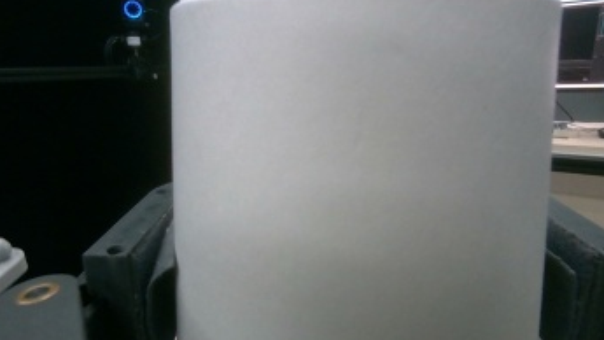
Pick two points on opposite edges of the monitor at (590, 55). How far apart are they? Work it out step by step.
Physical size ≈ 32.8 cm
Endpoints: (588, 89), (594, 1)
Size in the image = sqrt((594 - 588)^2 + (89 - 1)^2) = 88 px
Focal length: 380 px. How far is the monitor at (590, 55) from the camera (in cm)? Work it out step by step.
Depth = focal length * physical size / size in the image = 380 * 32.8 / 88 = 141.6 cm
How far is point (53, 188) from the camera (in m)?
1.222
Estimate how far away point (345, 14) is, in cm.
4.6
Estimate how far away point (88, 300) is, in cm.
6.6
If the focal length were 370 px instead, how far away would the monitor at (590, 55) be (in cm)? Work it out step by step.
Depth = focal length * physical size / size in the image = 370 * 32.8 / 88 = 137.9 cm
